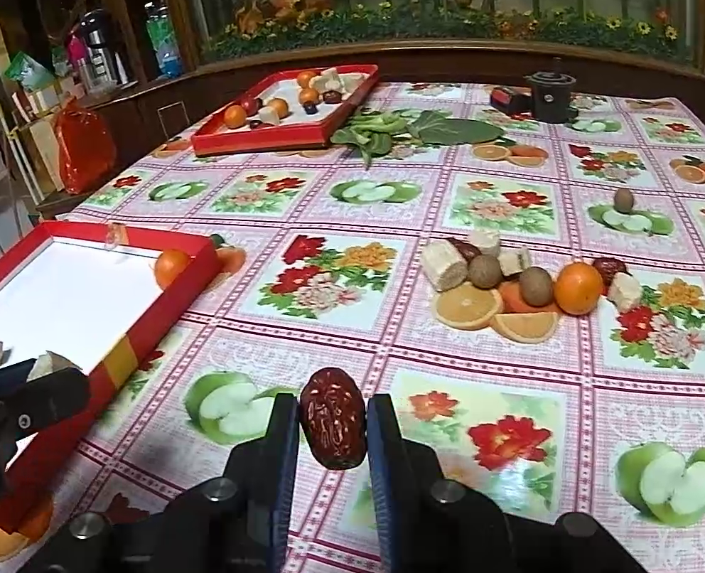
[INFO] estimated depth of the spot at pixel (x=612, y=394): 19.4cm.
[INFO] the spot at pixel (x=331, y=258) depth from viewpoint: 31.3cm.
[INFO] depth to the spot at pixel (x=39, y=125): 116.4cm.
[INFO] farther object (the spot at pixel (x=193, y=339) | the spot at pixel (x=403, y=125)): The spot at pixel (x=403, y=125).
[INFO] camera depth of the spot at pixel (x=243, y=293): 29.4cm.
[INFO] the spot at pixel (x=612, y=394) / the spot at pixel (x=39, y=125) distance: 167.6cm.
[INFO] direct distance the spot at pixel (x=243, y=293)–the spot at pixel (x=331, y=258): 6.7cm.
